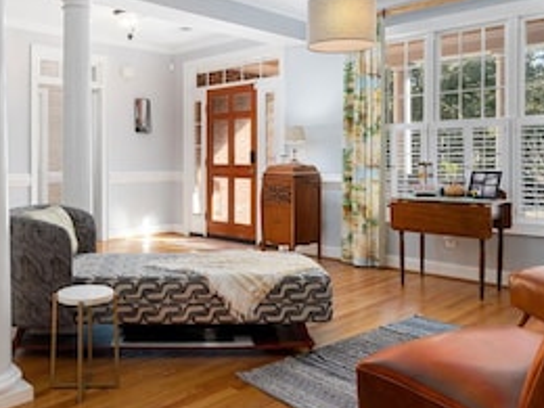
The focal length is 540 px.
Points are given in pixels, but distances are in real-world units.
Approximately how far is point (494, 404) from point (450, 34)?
13.5 feet

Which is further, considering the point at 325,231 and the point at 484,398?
the point at 325,231

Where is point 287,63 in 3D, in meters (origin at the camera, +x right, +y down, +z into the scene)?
(0.12, -1.63, 6.20)

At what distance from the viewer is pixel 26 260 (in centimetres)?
273

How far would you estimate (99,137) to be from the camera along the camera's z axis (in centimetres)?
651

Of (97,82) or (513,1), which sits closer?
(513,1)

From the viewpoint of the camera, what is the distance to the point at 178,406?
245 cm

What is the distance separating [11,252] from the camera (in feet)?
9.06

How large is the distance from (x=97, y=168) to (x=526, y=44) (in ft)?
15.4

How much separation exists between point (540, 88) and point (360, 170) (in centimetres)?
160

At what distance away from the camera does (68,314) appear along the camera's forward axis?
286 centimetres

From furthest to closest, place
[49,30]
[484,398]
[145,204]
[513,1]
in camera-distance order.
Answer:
1. [145,204]
2. [49,30]
3. [513,1]
4. [484,398]

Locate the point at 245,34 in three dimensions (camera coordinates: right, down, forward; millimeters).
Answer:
(-316, -1783, 5515)

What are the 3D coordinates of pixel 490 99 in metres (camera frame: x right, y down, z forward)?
(1.80, -0.92, 4.96)

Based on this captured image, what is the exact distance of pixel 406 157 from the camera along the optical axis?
17.9 feet

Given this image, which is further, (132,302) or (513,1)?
(513,1)

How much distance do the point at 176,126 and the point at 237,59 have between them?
56.1 inches

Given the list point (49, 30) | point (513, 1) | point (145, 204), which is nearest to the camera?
point (513, 1)

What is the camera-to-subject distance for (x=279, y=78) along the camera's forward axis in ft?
20.6

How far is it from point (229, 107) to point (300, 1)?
1.93m

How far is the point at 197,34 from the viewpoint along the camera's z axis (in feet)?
21.8

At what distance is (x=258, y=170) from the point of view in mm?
6725

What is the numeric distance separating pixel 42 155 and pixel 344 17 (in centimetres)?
402
